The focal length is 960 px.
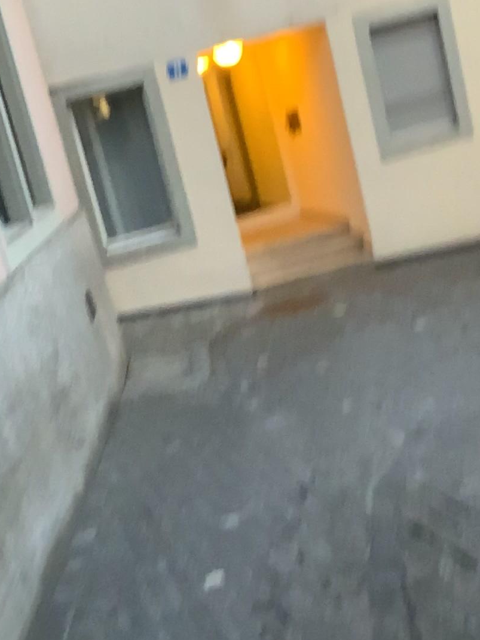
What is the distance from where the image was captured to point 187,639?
347 cm

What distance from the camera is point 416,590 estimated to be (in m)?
3.48

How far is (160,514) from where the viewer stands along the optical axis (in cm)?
486

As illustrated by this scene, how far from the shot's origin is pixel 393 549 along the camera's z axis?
153 inches

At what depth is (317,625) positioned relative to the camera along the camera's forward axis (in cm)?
339

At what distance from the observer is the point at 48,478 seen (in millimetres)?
4617
